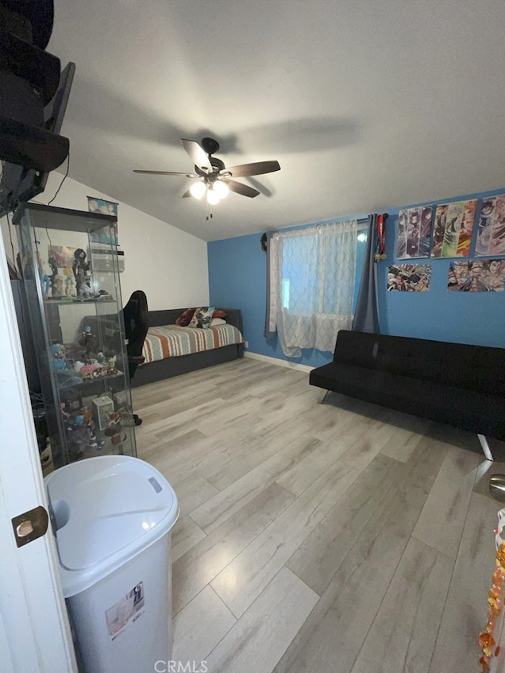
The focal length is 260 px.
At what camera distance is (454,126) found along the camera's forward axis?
1.74 m

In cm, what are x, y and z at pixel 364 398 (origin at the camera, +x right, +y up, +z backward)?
(109, -60, -252)

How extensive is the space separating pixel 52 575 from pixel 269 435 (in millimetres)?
1951

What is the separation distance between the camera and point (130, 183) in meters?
3.26

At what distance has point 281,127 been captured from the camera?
198cm

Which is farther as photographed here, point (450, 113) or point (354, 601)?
point (450, 113)

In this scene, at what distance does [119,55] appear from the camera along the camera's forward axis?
158 centimetres

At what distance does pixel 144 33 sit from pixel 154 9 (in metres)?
0.16

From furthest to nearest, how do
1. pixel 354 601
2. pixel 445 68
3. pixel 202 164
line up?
1. pixel 202 164
2. pixel 445 68
3. pixel 354 601

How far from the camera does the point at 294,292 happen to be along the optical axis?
3826 mm

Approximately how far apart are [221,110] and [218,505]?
106 inches

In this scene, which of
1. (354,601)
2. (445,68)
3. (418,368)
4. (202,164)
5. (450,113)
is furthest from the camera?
(418,368)

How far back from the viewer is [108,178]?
127 inches

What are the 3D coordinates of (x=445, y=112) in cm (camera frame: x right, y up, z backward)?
(122, 142, -165)

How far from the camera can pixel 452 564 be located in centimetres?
128

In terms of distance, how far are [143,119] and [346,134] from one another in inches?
62.8

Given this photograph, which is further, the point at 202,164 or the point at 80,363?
the point at 202,164

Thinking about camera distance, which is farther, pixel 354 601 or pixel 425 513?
pixel 425 513

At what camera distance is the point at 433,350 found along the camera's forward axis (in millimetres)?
2587

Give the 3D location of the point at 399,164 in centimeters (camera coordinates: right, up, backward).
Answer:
(124, 145, -220)

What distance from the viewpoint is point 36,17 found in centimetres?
76

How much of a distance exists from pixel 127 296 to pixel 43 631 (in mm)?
4244

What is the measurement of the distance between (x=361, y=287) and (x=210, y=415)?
2.26 m
